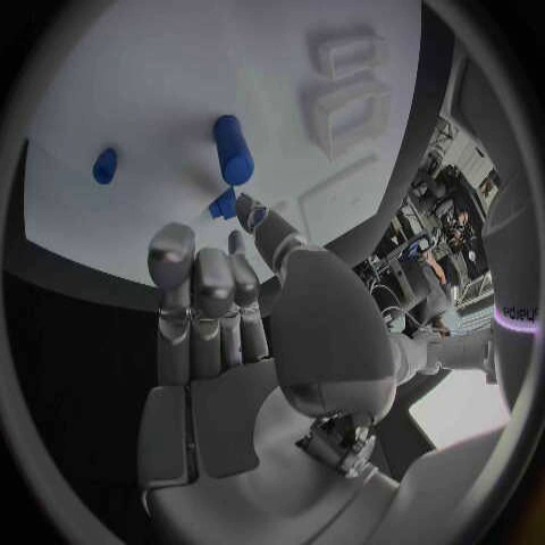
the depth at the surface at <257, 185> in inches? Just the number.
5.1
which one closer to camera, the surface at <346, 181> or the surface at <210, 166>?
surface at <210, 166>
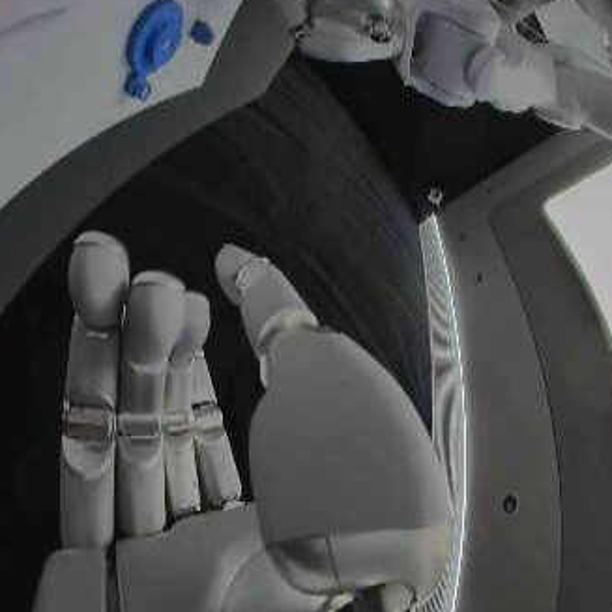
the depth at the surface at <111, 174> in inches? Just the number.
8.9
which one closer to camera, the surface at <380, 133> or the surface at <451, 313>?
surface at <451, 313>
